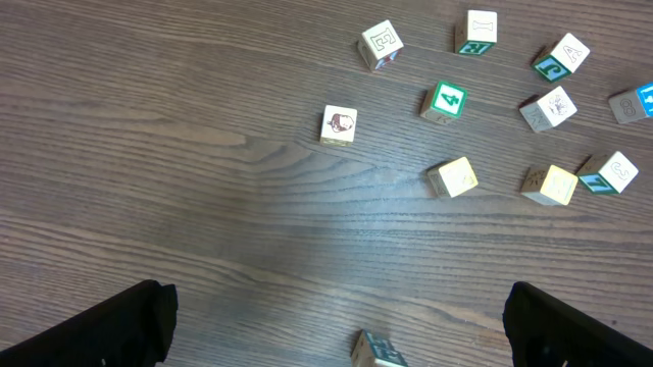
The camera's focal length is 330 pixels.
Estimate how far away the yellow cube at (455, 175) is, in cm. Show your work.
Physical span: about 4.1 cm
Edge pixels: (432, 187), (472, 167)
Span in the image = sqrt((472 - 432)^2 + (187 - 167)^2) = 45 px
Depth = focal length * physical span / span in the image = 330 * 4.1 / 45 = 30.1 cm
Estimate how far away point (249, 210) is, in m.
0.325
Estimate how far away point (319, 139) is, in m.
0.335
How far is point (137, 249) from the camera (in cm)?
31.4
